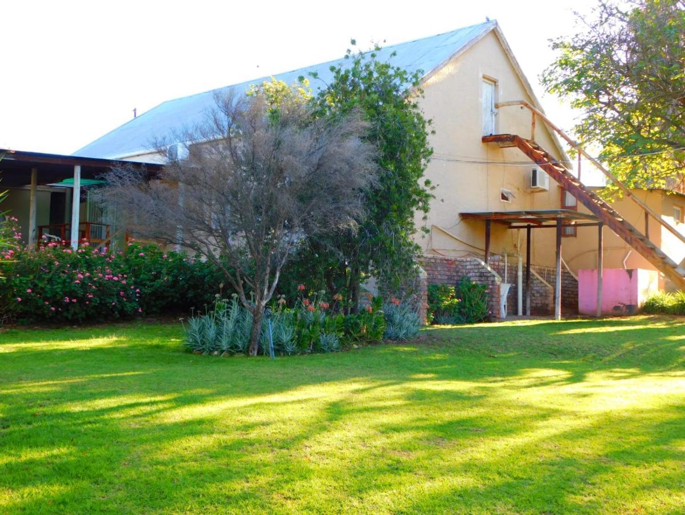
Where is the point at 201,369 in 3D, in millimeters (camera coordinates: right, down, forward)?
(-1877, 1493, 9195)

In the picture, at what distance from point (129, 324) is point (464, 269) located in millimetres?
8862

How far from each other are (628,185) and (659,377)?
11.3m

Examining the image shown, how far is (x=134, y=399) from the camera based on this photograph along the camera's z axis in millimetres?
6805

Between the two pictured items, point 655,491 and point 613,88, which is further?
point 613,88

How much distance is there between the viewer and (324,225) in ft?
38.8

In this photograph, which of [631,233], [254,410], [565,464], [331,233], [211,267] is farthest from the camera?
[631,233]

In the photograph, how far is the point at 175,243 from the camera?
10.6m

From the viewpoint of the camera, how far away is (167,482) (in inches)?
179

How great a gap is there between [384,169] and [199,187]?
13.2 ft

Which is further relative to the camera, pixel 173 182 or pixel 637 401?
pixel 173 182

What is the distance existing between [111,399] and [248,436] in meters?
1.94

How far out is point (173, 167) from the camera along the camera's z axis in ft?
34.6

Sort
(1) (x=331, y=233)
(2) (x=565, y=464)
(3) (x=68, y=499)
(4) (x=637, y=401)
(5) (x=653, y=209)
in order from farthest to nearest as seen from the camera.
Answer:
(5) (x=653, y=209), (1) (x=331, y=233), (4) (x=637, y=401), (2) (x=565, y=464), (3) (x=68, y=499)

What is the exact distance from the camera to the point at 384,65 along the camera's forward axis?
13.8 metres

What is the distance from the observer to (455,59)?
66.6ft

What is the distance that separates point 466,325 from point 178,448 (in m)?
11.8

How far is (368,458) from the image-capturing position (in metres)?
5.18

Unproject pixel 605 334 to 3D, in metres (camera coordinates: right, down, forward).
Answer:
(5.60, 1.64, 14.72)

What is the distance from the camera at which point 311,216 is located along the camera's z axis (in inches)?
439

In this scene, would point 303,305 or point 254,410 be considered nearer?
point 254,410

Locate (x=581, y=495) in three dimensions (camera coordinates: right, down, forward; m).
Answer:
(1.58, 1.57, 4.57)

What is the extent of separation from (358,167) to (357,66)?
3.64 meters
